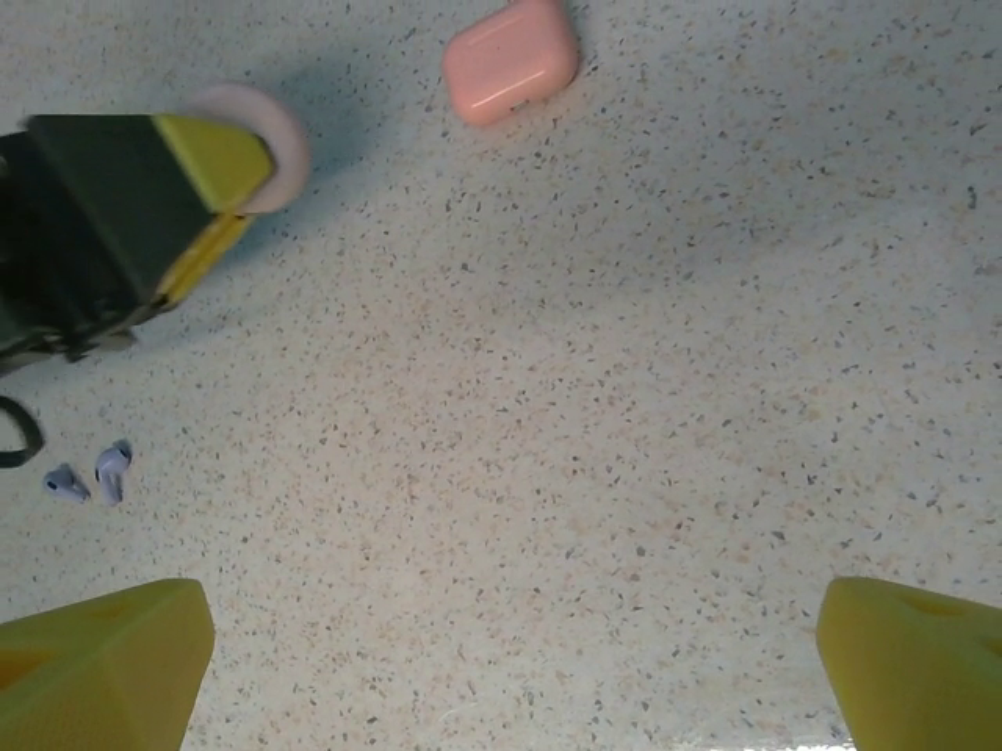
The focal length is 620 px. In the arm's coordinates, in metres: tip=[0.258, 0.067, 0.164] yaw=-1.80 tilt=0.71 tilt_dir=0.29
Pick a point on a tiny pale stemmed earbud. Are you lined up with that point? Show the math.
Tiny pale stemmed earbud: pixel (60, 481)
Going straight down, the gripper lands at: (668, 523)
Error right in the image ≈ -0.355 m
Error up in the image ≈ 0.017 m
Image right, in the arm's axes = (cos(yaw), sin(yaw)) = (cos(-1.80), sin(-1.80)) = (-0.227, -0.974)
Image up, in the arm's axes = (-sin(yaw), cos(yaw)) = (0.974, -0.227)
Move = error right × image right + error up × image up = -0.355 × (-0.227, -0.974) + 0.017 × (0.974, -0.227) = (0.097, 0.342) m
New position = tip + move = (0.258, 0.067) + (0.097, 0.342) = (0.355, 0.409) m
Distance to move = √(0.097² + 0.342²) = 0.355 m
Lined up (within 0.02 m)? 0.355 ≥ 0.02, so no
